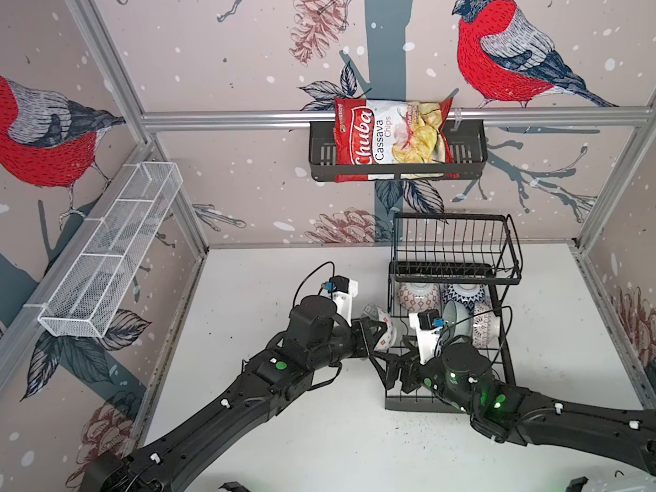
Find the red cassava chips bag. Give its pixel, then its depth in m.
(366, 132), 0.883 m
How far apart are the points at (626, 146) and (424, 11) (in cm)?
60.8
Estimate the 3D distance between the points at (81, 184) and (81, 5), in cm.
32.9
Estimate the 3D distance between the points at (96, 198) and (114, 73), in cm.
26.9
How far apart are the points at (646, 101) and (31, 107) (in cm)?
125.0
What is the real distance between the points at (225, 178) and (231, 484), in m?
0.77
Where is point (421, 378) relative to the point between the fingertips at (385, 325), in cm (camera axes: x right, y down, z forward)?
6.1, 8.2, -7.9
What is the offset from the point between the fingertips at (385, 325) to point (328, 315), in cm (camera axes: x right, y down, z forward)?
-9.1, -3.6, -18.1
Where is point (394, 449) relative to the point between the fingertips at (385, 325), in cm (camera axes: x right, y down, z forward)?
2.2, 27.3, 8.0
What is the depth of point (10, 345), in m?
0.59
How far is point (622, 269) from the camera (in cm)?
110.7
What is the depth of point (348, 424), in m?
0.89
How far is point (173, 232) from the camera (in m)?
1.15
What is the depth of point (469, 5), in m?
0.80
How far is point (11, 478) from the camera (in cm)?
62.8
